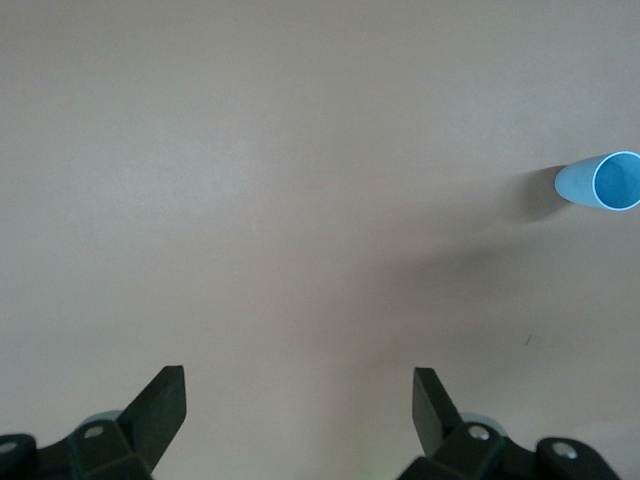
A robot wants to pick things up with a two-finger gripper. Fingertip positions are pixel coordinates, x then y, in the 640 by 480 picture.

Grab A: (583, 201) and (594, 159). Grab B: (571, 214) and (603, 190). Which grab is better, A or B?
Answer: B

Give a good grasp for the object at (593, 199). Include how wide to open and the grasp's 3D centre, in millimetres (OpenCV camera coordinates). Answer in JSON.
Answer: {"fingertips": [[581, 211], [591, 148]], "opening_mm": 85, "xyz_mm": [359, -87, 524]}

